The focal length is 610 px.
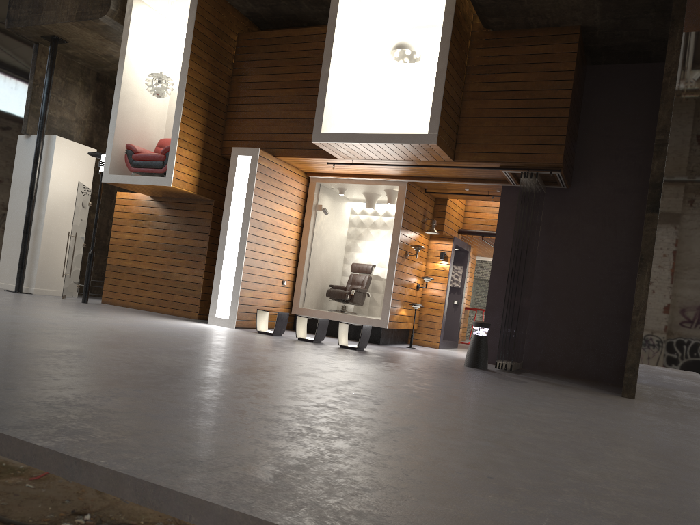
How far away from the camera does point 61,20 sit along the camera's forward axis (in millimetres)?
11139

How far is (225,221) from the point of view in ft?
34.2

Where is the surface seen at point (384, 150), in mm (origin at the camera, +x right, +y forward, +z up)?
(525, 9212, 2161)

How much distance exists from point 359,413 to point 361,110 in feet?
24.6

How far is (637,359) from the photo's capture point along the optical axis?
7.51 metres

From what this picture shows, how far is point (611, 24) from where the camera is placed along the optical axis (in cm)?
850

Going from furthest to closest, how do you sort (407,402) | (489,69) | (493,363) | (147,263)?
(147,263)
(493,363)
(489,69)
(407,402)

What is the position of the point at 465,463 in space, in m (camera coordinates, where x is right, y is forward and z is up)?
(0.59, 3.06, -0.86)

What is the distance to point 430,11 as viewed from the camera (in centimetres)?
1000

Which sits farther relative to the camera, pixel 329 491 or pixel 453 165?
pixel 453 165

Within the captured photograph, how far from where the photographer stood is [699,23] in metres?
12.7

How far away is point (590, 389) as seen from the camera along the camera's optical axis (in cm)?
803

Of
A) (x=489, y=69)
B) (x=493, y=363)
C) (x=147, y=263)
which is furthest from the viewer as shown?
(x=147, y=263)

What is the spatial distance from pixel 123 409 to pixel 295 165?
8458 mm

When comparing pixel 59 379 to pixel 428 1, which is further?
pixel 428 1

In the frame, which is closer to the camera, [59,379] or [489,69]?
[59,379]

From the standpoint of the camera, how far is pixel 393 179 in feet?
35.8

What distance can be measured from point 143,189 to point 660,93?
28.8 feet

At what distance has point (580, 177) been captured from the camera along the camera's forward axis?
9.84 meters

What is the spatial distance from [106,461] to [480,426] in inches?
103

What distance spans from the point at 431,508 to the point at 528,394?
4.44m

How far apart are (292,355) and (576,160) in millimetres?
5897

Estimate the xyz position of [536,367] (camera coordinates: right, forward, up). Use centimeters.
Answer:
(306, 993, -122)
